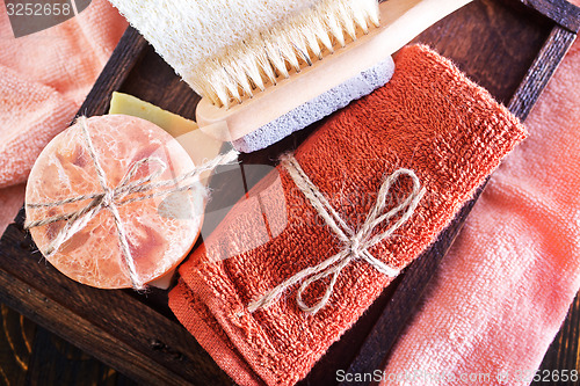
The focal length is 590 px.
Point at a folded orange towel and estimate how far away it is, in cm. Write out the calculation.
Location: (350, 186)
Opposite edges: (208, 349), (479, 88)
Apparent span = √((479 − 208)² + (349 − 88)²) = 376 px
Real span ≈ 16.7 cm
Distance from the camera = focal length × real span / apparent span = 590 × 16.7 / 376 = 26.2 cm
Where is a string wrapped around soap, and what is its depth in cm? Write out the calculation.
Location: (116, 198)
Opposite edges: (26, 224), (234, 159)
Apparent span = √((234 − 26)² + (224 − 159)²) = 218 px
Real span ≈ 9.1 cm
Distance from the camera = focal length × real span / apparent span = 590 × 9.1 / 218 = 24.6 cm
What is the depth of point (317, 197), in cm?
26.4
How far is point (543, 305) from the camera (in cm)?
31.6
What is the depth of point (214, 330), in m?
0.26
